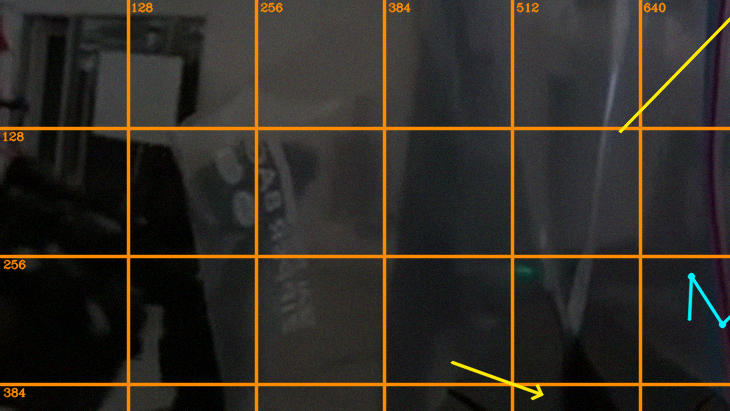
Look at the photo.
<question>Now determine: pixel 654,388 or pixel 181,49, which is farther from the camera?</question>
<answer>pixel 181,49</answer>
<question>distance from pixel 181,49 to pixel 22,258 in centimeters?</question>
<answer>523.7</answer>
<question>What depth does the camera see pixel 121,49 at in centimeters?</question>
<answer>564.6</answer>
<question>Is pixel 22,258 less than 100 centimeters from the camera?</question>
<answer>Yes</answer>
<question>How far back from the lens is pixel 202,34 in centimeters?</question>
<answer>549.1</answer>
